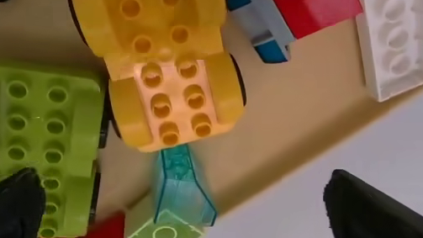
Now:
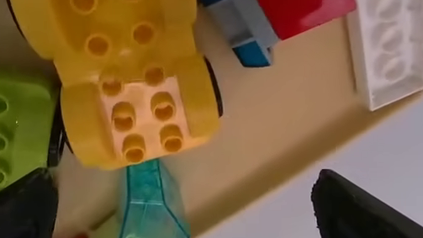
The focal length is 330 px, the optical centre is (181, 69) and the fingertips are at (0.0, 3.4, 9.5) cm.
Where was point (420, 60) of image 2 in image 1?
out of view
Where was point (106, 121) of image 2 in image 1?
[147, 109]
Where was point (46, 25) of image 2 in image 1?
[103, 29]
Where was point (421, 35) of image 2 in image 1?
out of view
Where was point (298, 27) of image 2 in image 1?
[312, 27]
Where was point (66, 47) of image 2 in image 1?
[117, 46]
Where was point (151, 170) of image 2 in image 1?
[183, 153]
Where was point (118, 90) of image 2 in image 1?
[158, 83]
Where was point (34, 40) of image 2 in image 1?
[90, 41]
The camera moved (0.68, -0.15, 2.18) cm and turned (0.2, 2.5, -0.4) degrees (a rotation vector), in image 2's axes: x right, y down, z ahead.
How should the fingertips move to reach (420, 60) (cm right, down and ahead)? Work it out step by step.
Same point in image 1: out of view, so can't triangulate
Depth ≈ 15.3 cm
Right of the camera ≈ 11.3 cm
Down from the camera ≈ -0.4 cm
From the fingertips = (right, down, depth) - fingertips = (11.3, -0.4, 15.3) - (0.0, 3.4, 9.5) = (11.3, -3.8, 5.8) cm
Between the fingers? no
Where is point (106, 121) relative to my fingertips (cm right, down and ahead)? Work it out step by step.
Same point in image 1: (147, 109)
Lens distortion: small
Without the rotation = (147, 109) rotated by (-0.2, -2.5, 0.4) degrees = (132, 110)
Shift in x = 132 - 106 = 26 px
Pixels from centre = 132 - 181 = -49 px
Depth = (focal length * move right - pixels from centre * move ahead) / shift = (330 * 0.68 - (-49) * 2.18) / 26 = (224.4 - (-106.82)) / 26 = 331.22 / 26 = 12.7 cm
Right of the camera = (x - centre x) * depth / focal length = (106 - 181) * 12.7 / 330 = -2.9 cm
Down from the camera = (y - centre y) * depth / focal length = (121 - 69) * 12.7 / 330 = 2.0 cm
From the fingertips = (right, down, depth) - fingertips = (-2.9, 2.0, 12.7) - (0.0, 3.4, 9.5) = (-2.9, -1.4, 3.2) cm
Between the fingers? no
